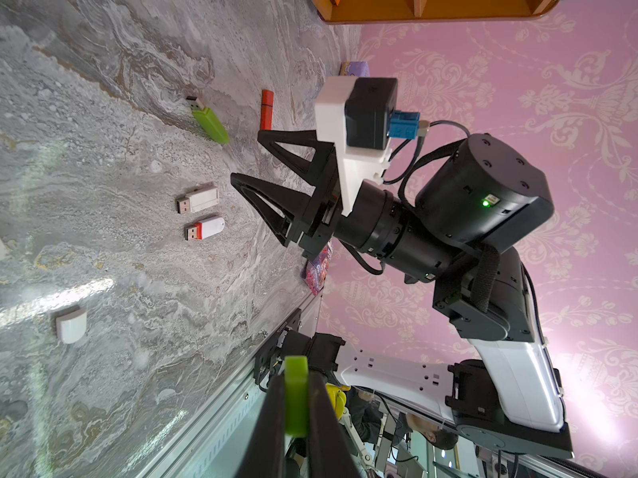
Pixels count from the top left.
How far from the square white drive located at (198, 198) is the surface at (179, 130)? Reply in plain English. Roughly 6.2 cm in a straight line.
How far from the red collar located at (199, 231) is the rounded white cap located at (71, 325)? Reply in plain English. Roughly 12.8 cm in a straight line.
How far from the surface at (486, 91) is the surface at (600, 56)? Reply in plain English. Roughly 19.4 cm in a straight line.
